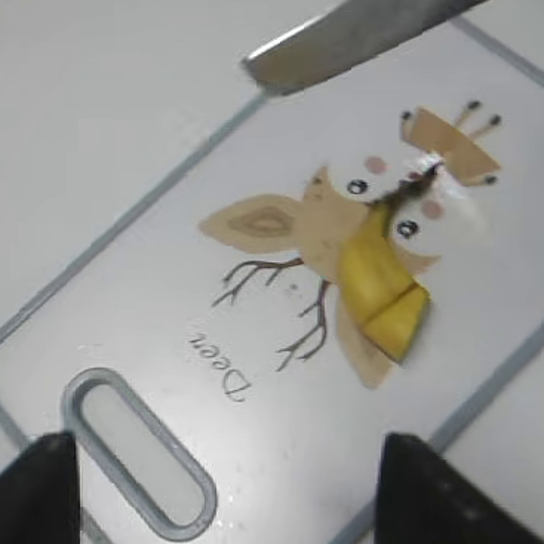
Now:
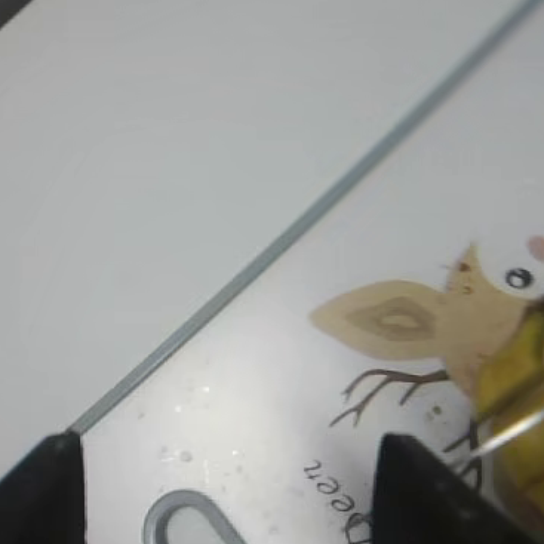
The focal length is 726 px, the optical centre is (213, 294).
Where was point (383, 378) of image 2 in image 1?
[253, 267]
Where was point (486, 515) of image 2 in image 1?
on the gripper
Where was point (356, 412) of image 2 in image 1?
[232, 294]
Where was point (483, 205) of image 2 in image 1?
[330, 134]
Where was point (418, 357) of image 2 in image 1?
[280, 249]
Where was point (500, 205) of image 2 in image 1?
[343, 133]
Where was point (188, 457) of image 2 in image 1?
[99, 343]
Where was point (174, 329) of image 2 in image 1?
[88, 241]
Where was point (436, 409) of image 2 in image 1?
[293, 286]
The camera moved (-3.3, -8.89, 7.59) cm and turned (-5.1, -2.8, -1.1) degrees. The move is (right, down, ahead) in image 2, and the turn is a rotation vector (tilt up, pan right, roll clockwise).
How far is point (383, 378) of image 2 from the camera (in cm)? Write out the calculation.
Same point in image 1: (253, 267)
Lens distortion: small
With the camera's turn undone = (253, 267) rotated by (5.1, 2.8, 1.1) degrees = (290, 203)
Disparity in y = 203 - 378 = -175 px
Pixels from centre = 203 - 294 = -91 px
Depth = (focal length * move down - pixels from centre * move ahead) / disparity = (726 * (-8.89) - (-91) * 7.59) / (-175) = (-6454.14 - (-690.69)) / (-175) = -5763.45 / (-175) = 32.9 cm
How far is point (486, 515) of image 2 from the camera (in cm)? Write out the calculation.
Same point in image 1: it moves with the camera, so can't triangulate
Depth ~ 9.1 cm
